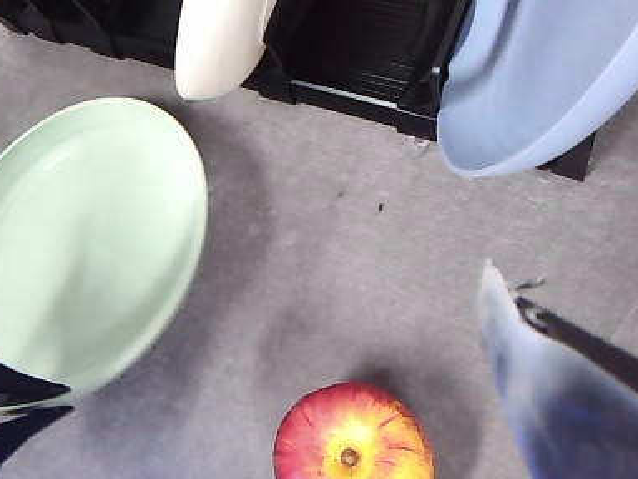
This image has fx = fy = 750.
Does the apple @ (339, 424) lie closer than 21 millimetres to the tips of the claw? Reply YES or NO.
NO.
Does the green plate @ (70, 251) lie closer than 490 millimetres to the tips of the claw? Reply YES or NO.
YES.
